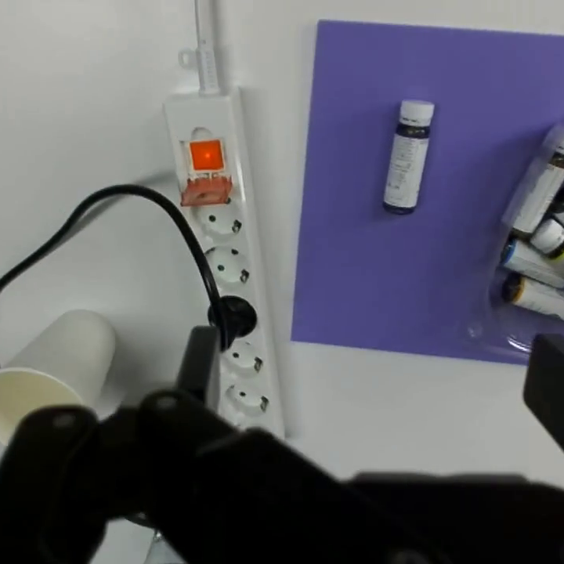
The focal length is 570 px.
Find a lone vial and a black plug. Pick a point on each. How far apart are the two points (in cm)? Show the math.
Lone vial: pixel (407, 160), depth ≈ 40.4 cm
Black plug: pixel (233, 317), depth ≈ 45.3 cm
Offset in the image plane ≈ 16.9 cm
Depth offset = 45.3 − 40.4 = 4.9 cm
Distance = √(offset in the image plane² + depth offset²) = √(16.9² + 4.9²) = 17.6 cm
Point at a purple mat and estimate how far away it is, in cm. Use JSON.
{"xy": [360, 273], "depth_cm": 47.5}
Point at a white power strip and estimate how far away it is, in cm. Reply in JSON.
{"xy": [247, 234], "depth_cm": 43.2}
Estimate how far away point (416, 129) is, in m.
0.395
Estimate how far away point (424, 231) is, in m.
0.453
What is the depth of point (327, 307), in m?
0.494
